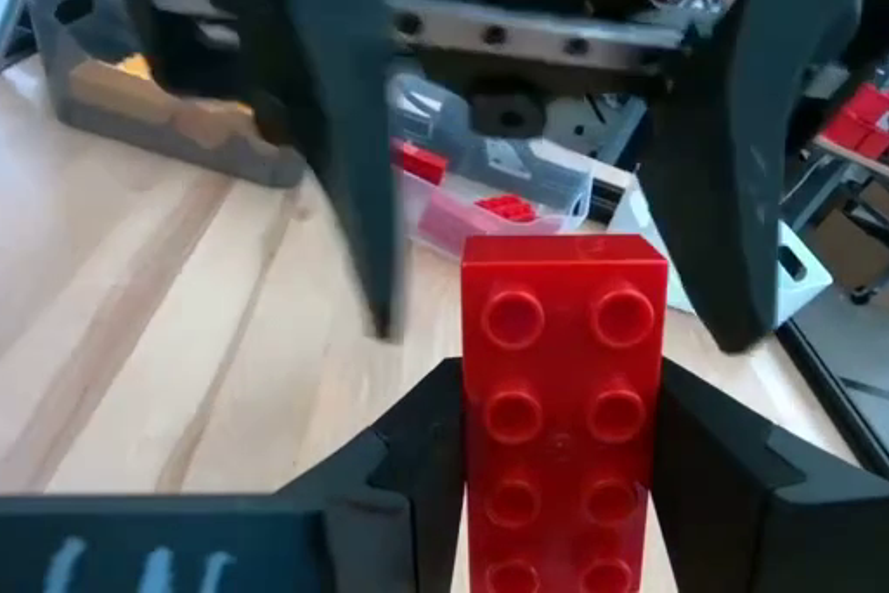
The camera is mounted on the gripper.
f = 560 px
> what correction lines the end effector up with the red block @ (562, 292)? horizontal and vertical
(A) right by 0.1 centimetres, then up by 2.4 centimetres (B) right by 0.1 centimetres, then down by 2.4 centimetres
(A)
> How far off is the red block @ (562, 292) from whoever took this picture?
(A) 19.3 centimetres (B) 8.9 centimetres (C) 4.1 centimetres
(B)
